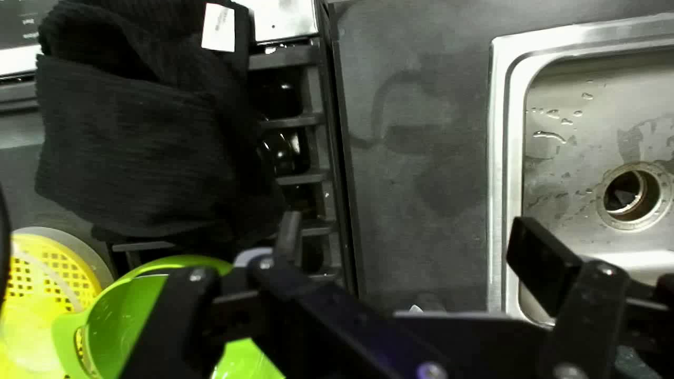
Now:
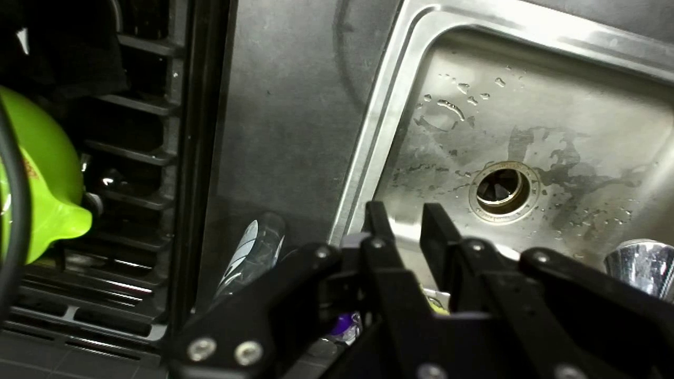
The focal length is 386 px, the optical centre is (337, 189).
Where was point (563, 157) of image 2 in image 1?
out of view
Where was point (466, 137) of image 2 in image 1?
[573, 156]
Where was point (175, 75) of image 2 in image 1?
[326, 195]
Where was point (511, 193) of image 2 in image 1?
[636, 195]
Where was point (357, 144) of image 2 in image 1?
[488, 199]
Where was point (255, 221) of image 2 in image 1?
[414, 306]
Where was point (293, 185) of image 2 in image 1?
[437, 259]
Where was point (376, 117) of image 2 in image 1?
[499, 168]
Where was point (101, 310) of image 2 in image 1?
out of view
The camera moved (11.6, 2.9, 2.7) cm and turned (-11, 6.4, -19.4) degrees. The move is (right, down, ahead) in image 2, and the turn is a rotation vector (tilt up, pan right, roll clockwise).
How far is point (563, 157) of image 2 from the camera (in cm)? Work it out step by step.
Match in image 1: out of view, so can't triangulate
Depth ~ 62.2 cm
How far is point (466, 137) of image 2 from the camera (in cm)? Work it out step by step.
Match in image 1: (573, 156)
Lens distortion: small
With the camera's turn undone = (573, 156) rotated by (11, -6.4, 19.4) degrees = (531, 156)
Shift in x = 531 - 466 = 65 px
Pixels from centre = 531 - 337 = 194 px
Depth = (focal length * move right - pixels from centre * move ahead) / shift = (386 * 11.6 - 194 * 2.7) / 65 = (4477.6 - 523.8) / 65 = 3953.8 / 65 = 60.8 cm
